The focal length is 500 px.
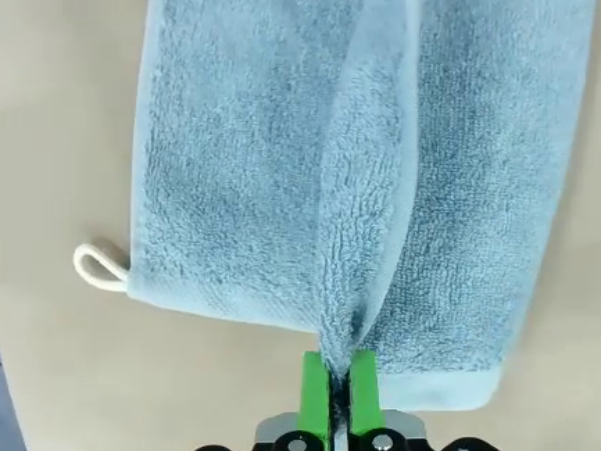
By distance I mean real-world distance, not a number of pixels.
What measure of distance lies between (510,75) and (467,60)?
19 millimetres

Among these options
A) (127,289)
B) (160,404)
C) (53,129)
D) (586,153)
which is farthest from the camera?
(160,404)

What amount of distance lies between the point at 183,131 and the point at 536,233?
16.3cm

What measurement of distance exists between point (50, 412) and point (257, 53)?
247mm

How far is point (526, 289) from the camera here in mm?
215

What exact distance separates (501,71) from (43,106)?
20.7 centimetres

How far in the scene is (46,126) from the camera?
222 millimetres

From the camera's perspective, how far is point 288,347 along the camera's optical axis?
242 mm

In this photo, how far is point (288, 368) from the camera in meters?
0.246

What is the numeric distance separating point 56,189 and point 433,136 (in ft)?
0.588

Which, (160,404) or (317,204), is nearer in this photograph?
(317,204)

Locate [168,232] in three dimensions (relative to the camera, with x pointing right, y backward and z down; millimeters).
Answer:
(-61, -229, 3)

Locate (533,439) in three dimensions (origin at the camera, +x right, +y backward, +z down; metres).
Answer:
(0.131, -0.246, 0.121)

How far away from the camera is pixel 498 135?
0.627ft

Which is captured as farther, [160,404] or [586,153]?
[160,404]

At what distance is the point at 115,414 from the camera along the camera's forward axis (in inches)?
10.61

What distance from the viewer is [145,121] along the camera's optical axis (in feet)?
0.706

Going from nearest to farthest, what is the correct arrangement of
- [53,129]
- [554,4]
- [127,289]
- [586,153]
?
[554,4] < [586,153] < [53,129] < [127,289]

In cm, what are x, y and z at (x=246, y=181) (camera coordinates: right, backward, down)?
(-2.4, -21.9, -1.9)

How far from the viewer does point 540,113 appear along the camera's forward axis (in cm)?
18.9

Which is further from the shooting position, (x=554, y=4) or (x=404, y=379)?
(x=404, y=379)

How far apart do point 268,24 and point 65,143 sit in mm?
111

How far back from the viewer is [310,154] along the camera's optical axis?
211 mm
